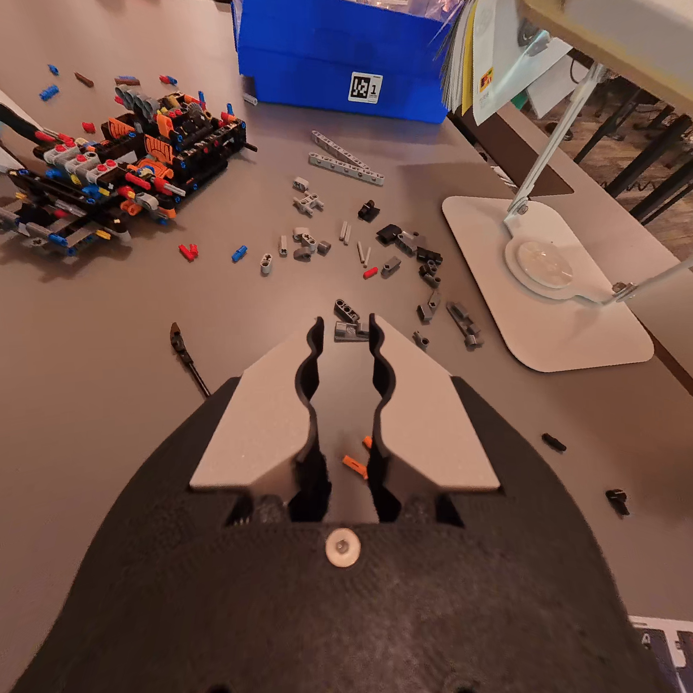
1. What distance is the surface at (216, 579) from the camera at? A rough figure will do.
around 5cm
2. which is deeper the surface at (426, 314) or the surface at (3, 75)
the surface at (3, 75)
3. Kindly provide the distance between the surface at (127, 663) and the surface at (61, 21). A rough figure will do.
around 65cm
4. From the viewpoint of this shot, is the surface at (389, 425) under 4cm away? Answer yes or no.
no
